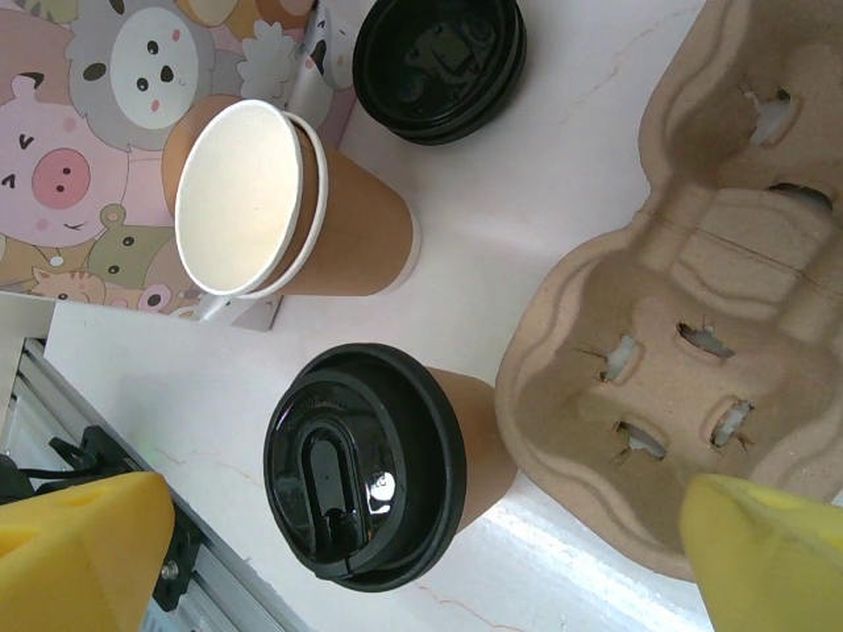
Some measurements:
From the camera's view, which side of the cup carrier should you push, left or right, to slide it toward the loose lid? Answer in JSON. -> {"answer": "right"}
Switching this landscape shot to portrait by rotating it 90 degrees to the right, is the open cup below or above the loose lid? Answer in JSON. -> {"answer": "above"}
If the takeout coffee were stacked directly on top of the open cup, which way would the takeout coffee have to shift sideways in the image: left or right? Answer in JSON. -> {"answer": "left"}
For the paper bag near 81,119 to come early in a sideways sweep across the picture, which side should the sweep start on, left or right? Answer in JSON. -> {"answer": "left"}
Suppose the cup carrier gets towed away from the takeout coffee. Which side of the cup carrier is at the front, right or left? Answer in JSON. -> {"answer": "right"}
